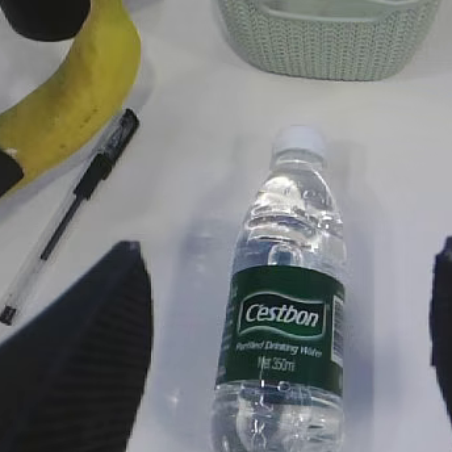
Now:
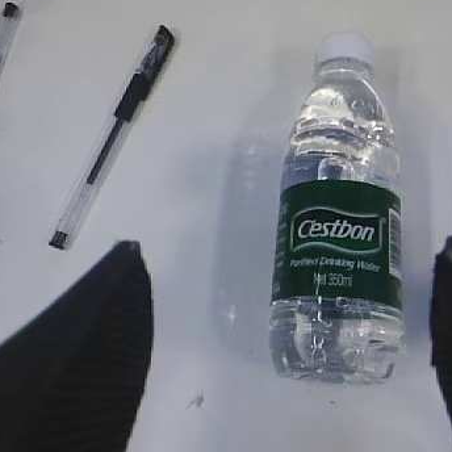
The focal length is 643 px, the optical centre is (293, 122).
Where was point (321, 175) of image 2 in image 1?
[271, 260]
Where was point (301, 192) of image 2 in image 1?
[251, 276]
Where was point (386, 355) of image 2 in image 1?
[325, 442]
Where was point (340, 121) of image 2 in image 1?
[292, 209]
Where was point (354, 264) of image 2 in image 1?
[297, 349]
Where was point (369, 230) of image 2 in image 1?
[314, 316]
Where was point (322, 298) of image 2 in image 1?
[265, 383]
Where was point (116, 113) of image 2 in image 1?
[75, 191]
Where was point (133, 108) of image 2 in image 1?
[93, 187]
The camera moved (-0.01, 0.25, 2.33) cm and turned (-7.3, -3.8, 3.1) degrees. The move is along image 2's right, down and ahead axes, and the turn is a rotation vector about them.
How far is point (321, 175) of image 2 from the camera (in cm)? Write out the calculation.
Same point in image 1: (271, 260)
Lens distortion: small
With the camera's turn undone = (271, 260) rotated by (7.3, 3.8, -3.1) degrees = (319, 176)
Shift in x = 319 - 321 = -2 px, too small to triangulate
Depth ≈ 30.1 cm
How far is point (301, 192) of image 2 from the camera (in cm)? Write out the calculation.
Same point in image 1: (251, 276)
Lens distortion: small
With the camera's turn undone = (251, 276) rotated by (7.3, 3.8, -3.1) degrees = (300, 192)
Shift in x = 300 - 301 = -1 px, too small to triangulate
Depth ≈ 30.2 cm
